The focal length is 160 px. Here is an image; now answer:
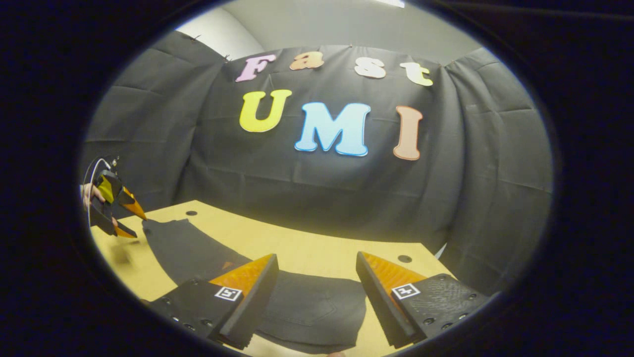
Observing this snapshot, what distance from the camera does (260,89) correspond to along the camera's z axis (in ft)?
2.724

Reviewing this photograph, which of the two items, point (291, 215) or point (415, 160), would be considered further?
point (291, 215)

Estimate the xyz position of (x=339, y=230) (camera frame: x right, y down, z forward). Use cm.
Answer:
(13.0, 20.8, 80.4)

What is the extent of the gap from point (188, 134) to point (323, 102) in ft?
3.471

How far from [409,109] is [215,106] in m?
1.314

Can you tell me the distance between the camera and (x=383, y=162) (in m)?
0.711

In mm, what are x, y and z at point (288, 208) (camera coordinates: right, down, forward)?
(-135, 84, 860)

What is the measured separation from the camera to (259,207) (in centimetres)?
90.9

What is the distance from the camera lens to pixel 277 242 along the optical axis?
0.534 metres

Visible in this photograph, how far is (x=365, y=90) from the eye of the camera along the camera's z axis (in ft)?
2.228

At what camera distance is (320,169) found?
0.789 metres

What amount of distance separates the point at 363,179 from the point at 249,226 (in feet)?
1.856

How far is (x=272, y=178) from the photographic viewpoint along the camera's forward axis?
0.865 metres

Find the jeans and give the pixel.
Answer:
(307, 310)

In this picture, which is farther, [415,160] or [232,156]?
[232,156]

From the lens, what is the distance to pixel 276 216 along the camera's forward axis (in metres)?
0.889

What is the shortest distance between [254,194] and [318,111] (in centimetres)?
63.0

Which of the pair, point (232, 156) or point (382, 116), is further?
point (232, 156)
